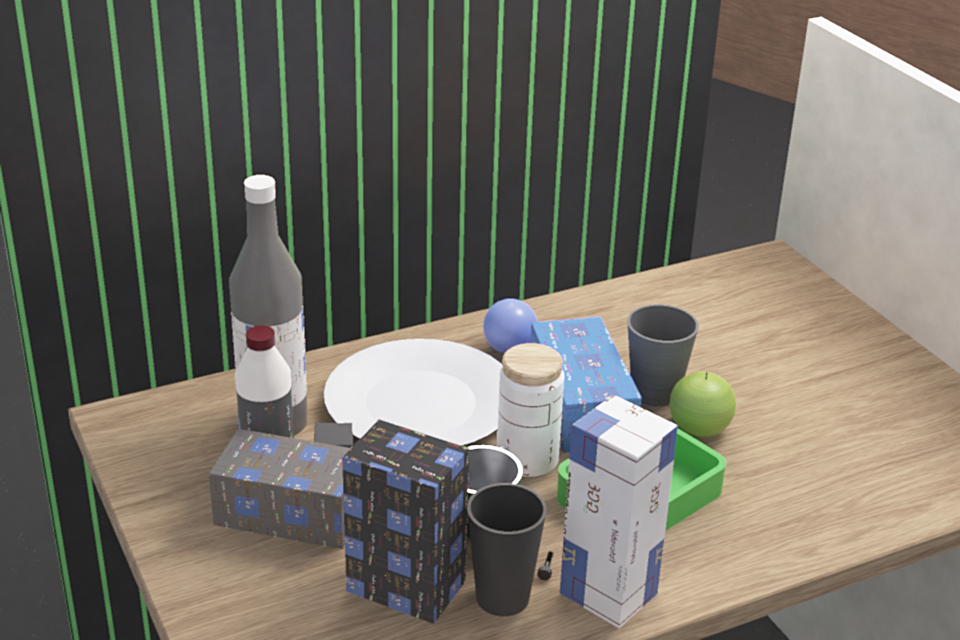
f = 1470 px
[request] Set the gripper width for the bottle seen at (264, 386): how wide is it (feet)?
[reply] Just about 0.2 feet.
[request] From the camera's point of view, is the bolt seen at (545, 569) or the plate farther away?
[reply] The plate is the more distant one.
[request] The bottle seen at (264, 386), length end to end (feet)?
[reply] 0.4 feet.
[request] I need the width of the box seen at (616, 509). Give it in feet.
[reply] 0.3 feet or so.
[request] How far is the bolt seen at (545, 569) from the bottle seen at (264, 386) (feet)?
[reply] The distance is about 1.1 feet.
